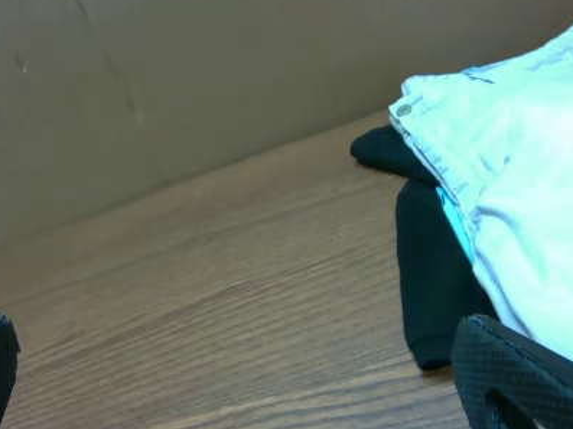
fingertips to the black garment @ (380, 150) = 0.43m.
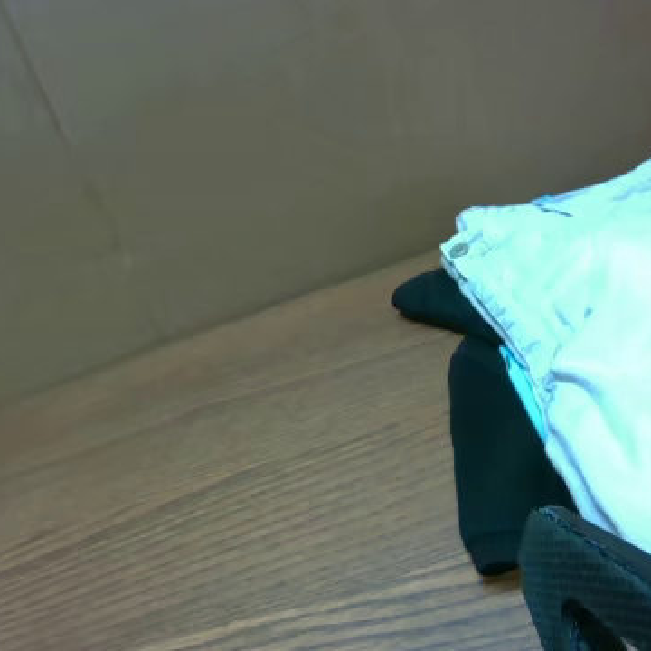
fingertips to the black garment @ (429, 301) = 0.43m.
